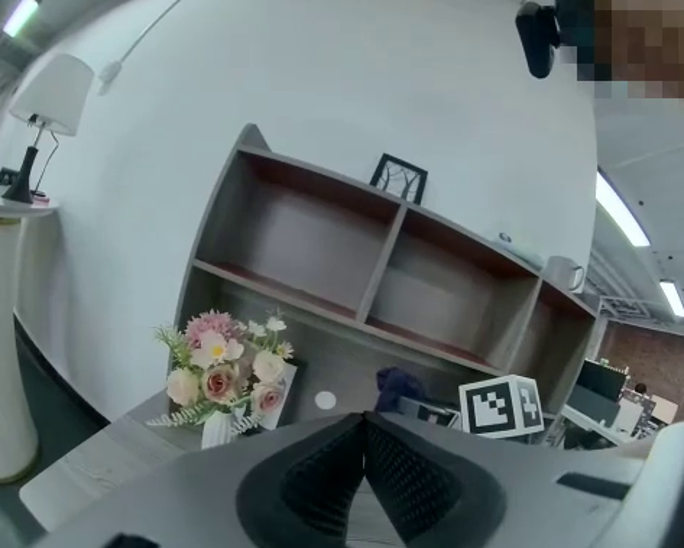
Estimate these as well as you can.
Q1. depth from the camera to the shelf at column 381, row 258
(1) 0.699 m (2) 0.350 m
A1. (2) 0.350 m

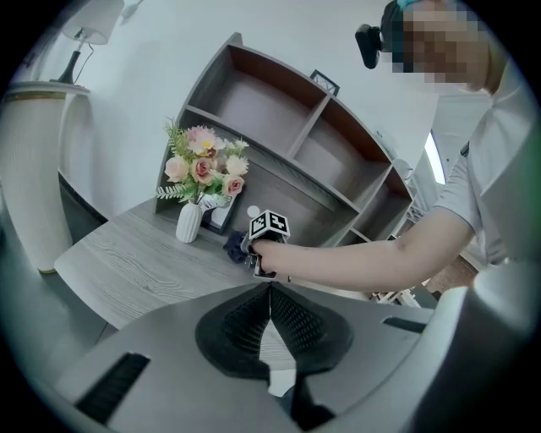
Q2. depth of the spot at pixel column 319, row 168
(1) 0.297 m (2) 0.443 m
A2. (2) 0.443 m

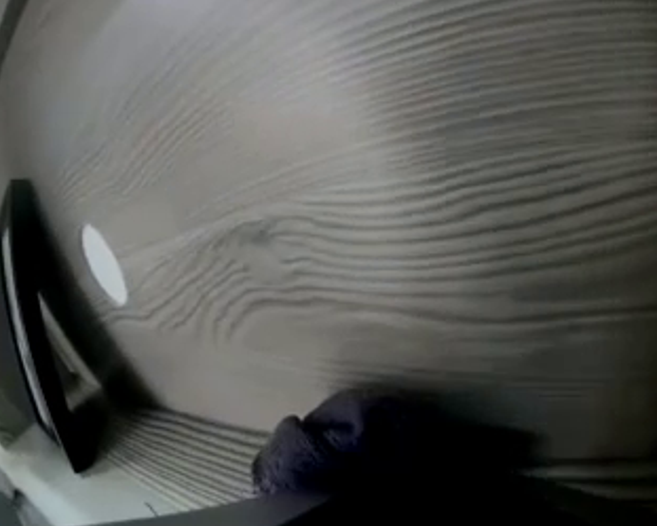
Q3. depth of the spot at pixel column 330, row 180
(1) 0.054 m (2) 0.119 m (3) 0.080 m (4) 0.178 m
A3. (3) 0.080 m

